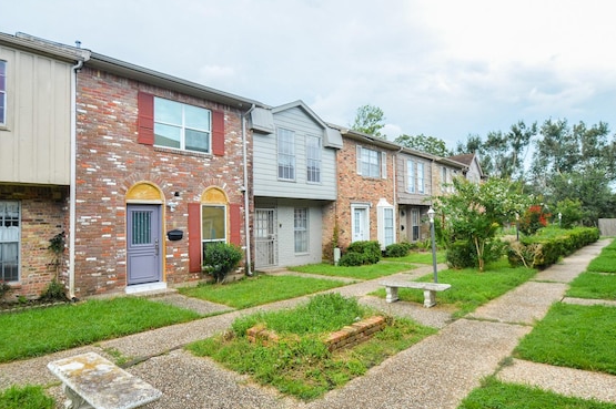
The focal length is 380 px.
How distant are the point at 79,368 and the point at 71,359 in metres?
0.37

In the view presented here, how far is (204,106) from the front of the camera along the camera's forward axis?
1124cm

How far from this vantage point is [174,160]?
10432mm

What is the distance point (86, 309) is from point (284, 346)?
16.5 feet

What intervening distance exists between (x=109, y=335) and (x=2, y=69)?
592 centimetres

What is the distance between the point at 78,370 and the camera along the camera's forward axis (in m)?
3.62

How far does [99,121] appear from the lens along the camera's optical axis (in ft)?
29.5

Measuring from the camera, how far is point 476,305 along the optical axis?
777 centimetres

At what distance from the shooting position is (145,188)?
984 cm

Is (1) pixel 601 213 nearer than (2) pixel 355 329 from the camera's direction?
No

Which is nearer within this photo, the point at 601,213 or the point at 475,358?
the point at 475,358

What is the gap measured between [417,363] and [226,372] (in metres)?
2.34

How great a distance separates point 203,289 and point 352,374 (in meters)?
6.56

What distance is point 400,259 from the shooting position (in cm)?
1645

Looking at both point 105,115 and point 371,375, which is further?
point 105,115

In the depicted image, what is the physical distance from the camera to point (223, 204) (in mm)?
11592

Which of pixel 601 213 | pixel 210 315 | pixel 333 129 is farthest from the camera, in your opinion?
pixel 601 213

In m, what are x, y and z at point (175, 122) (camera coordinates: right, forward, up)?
(-3.66, 10.59, 2.28)

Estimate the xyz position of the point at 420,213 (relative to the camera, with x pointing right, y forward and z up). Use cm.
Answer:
(670, 2264, -53)

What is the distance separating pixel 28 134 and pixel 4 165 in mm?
785

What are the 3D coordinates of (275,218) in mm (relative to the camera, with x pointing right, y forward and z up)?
(-1220, 14535, -547)

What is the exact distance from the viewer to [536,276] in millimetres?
11480

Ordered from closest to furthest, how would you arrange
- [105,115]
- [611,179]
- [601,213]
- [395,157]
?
[105,115], [395,157], [601,213], [611,179]
